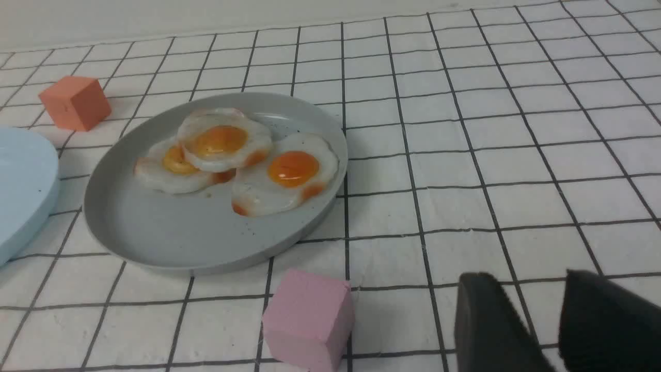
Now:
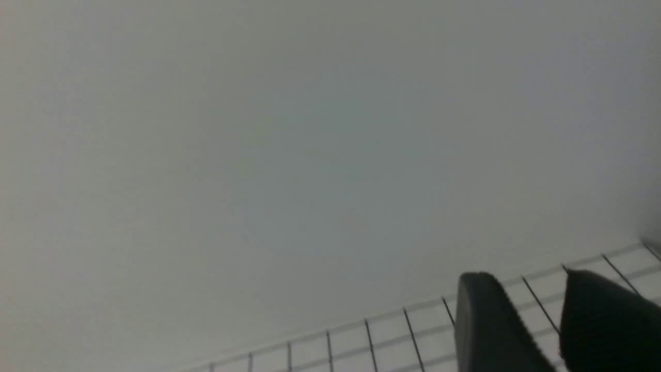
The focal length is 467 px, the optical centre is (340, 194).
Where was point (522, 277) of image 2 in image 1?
[516, 7]
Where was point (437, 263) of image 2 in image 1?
out of view
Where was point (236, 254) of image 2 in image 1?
out of view
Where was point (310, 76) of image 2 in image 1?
out of view
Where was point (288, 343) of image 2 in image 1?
[255, 26]
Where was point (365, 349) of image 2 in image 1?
[335, 35]
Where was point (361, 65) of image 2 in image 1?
out of view
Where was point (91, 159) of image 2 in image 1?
out of view
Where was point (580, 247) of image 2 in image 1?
out of view
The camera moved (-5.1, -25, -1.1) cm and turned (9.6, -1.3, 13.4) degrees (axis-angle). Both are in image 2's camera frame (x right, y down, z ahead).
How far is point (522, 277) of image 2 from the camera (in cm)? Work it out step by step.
Match in image 1: (516, 7)
Lens distortion: small
Without the rotation = (516, 7) rotated by (-9.6, 1.3, -13.4) degrees = (481, 57)
Disparity in y = 57 - 277 = -220 px
Pixels from centre = 57 - 194 = -137 px
Depth = (focal length * move down - pixels from centre * move ahead) / disparity = (467 * (-25) - (-137) * (-1.1)) / (-220) = (-11675 - 150.7) / (-220) = -11825.7 / (-220) = 53.8 cm
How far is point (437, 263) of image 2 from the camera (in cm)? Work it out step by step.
Match in image 1: out of view, so can't triangulate
Depth ≈ 53.3 cm
